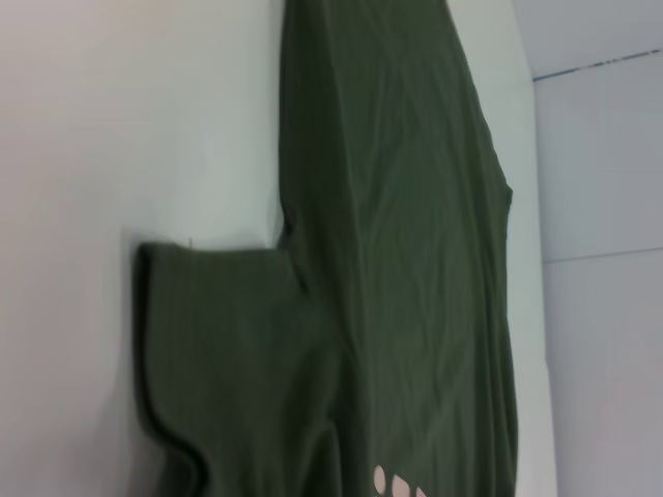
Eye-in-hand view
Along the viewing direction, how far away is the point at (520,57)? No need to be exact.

1098 mm.

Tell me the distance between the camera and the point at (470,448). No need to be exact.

498 mm.

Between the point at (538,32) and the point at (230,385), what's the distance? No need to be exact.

1083 mm.

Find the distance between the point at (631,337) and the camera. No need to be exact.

956 mm.

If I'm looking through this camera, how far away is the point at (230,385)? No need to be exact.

221 mm.

